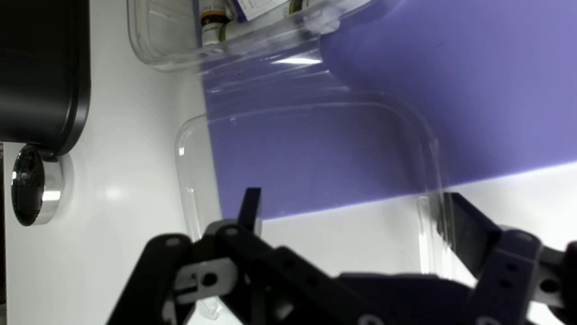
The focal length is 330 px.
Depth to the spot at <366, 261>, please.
~7.6 inches

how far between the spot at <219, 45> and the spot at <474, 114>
~6.2 inches

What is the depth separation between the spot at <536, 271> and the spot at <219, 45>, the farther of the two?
~5.0 inches

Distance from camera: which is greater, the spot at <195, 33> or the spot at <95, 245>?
The spot at <95, 245>

